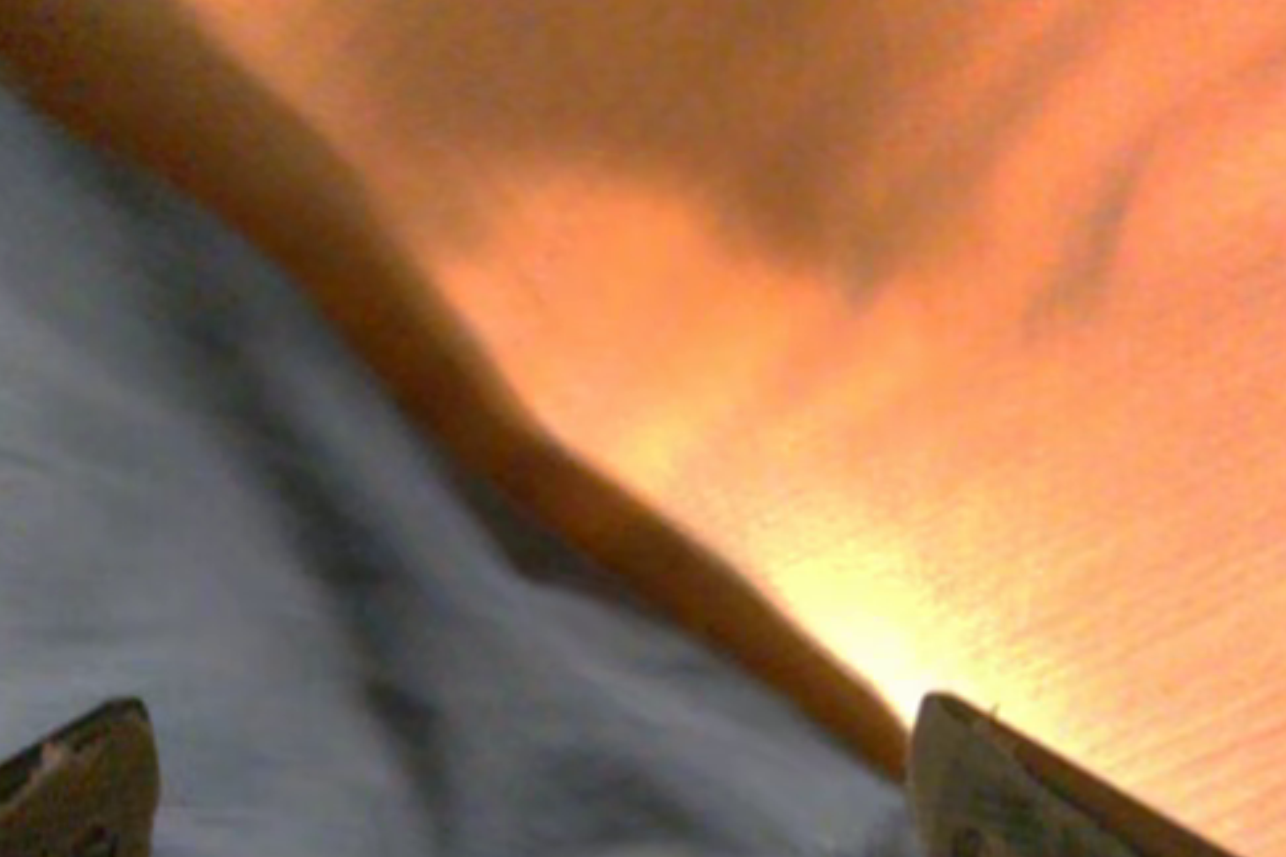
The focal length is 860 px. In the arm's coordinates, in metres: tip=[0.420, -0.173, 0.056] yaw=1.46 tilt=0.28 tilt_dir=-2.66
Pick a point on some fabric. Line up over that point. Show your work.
Fabric: pixel (72, 493)
Spot straight below the gripper: (586, 569)
Error right in the picture ≈ -0.107 m
Error up in the picture ≈ 0.010 m
Picture right, in the arm's axes = (cos(yaw), sin(yaw)) = (cos(1.46), sin(1.46)) = (0.111, 0.994)
Picture up, in the arm's axes = (-sin(yaw), cos(yaw)) = (-0.994, 0.111)
Move = error right * picture right + error up * picture up = -0.107 * (0.111, 0.994) + 0.010 * (-0.994, 0.111) = (-0.022, -0.105) m
New position = tip + move = (0.420, -0.173) + (-0.022, -0.105) = (0.398, -0.278) m
Length of the move = sqrt((-0.022)^2 + (-0.105)^2) = 0.107 m
Lined up before the move (within 0.02 m)? 0.107 >= 0.02, so no
